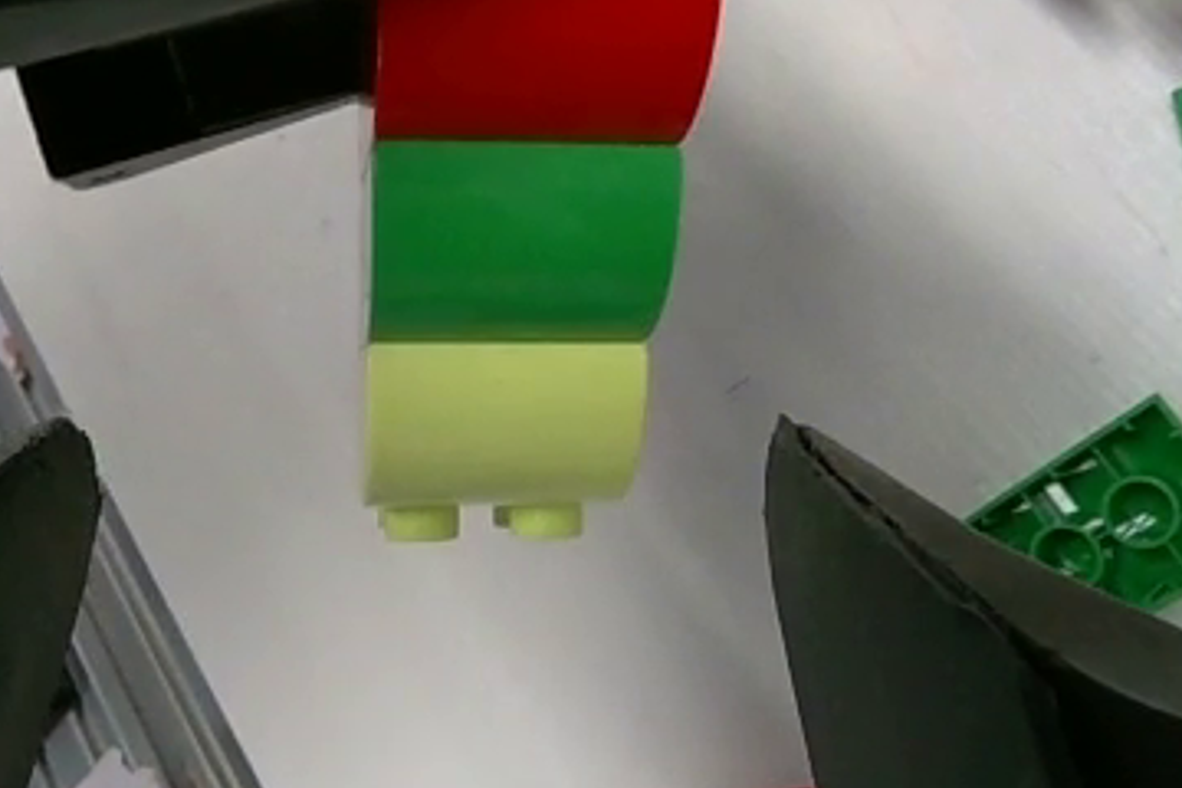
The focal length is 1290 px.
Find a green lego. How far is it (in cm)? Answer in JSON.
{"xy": [1134, 513], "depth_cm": 23.6}
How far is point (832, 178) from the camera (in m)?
0.293
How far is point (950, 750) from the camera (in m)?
0.093
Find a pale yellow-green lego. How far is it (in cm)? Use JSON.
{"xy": [517, 425], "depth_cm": 14.3}
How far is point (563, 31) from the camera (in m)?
0.118
